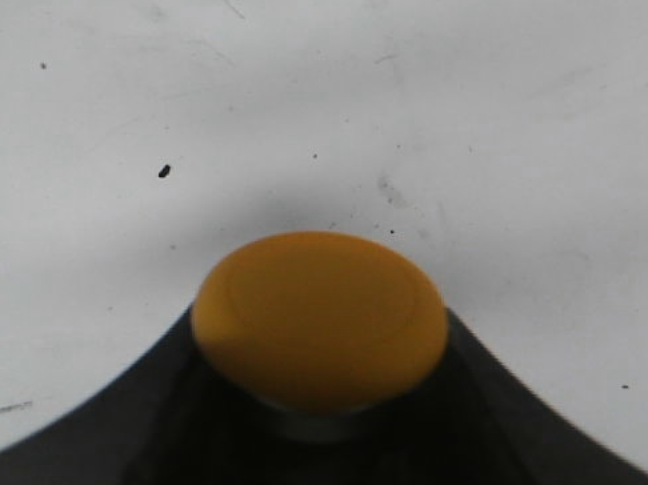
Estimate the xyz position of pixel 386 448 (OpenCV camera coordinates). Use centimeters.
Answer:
(0.9, 3.1, 10.1)

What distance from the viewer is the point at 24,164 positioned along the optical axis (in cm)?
25.3

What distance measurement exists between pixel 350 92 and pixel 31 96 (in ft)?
0.401

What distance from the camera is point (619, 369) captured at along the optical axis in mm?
275

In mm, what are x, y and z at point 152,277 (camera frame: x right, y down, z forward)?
(-68, 14, 262)

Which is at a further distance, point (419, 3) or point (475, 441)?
point (419, 3)

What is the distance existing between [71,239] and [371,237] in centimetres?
11.8

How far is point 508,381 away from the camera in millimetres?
91

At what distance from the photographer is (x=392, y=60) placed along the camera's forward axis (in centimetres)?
25.5

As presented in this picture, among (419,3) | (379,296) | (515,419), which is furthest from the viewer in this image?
(419,3)

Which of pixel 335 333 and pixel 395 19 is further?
pixel 395 19

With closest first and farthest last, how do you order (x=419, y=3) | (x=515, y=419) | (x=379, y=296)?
1. (x=515, y=419)
2. (x=379, y=296)
3. (x=419, y=3)

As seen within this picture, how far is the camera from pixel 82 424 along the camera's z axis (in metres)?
0.077

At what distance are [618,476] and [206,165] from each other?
0.209m

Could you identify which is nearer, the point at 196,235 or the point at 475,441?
the point at 475,441

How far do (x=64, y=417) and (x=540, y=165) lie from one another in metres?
0.225

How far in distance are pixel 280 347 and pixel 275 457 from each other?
0.018 m

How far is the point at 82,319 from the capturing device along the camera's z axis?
262mm

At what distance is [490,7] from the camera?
0.830 ft

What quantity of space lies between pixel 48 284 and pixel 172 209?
0.184 ft

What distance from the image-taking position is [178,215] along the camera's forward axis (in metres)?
0.259

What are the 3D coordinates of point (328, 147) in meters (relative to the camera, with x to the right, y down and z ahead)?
(0.002, -0.038, 0.258)

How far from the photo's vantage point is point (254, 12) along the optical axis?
249mm
